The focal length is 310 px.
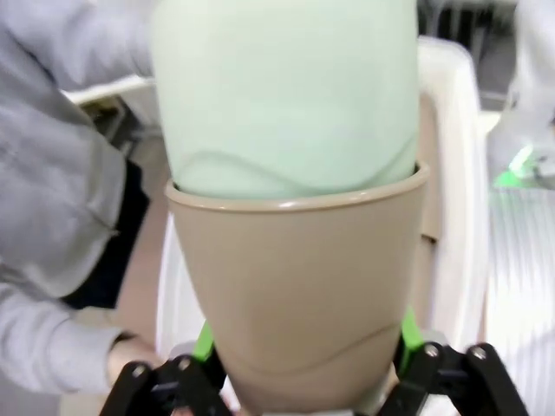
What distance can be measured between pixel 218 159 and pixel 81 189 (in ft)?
1.82

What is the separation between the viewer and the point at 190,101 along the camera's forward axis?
0.210 feet

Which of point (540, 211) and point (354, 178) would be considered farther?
point (540, 211)

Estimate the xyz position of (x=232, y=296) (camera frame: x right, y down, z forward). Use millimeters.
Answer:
(-12, 21, 78)

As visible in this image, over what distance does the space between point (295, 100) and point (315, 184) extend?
0.02 m

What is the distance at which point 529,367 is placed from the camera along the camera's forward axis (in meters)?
0.41

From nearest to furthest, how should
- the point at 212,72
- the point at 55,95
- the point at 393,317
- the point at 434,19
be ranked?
1. the point at 212,72
2. the point at 393,317
3. the point at 55,95
4. the point at 434,19

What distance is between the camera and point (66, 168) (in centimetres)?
46.1

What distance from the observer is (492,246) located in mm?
536

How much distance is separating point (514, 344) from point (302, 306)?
24.21 inches

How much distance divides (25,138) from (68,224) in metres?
0.18

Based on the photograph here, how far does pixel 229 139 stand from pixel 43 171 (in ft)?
1.71

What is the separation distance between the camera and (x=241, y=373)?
0.10 meters

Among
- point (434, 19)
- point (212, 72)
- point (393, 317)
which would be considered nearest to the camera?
point (212, 72)

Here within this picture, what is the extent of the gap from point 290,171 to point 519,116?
69.0 cm

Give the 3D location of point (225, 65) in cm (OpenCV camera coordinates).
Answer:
(-1.1, -2.9, 5.7)

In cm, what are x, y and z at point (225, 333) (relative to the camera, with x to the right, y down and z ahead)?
(-1.5, 3.5, 8.7)

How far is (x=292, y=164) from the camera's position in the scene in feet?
0.21

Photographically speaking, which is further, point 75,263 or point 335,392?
point 75,263

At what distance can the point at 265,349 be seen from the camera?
0.08 metres

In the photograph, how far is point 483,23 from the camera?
120.0cm

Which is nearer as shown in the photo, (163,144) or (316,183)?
(316,183)

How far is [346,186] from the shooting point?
6.7cm
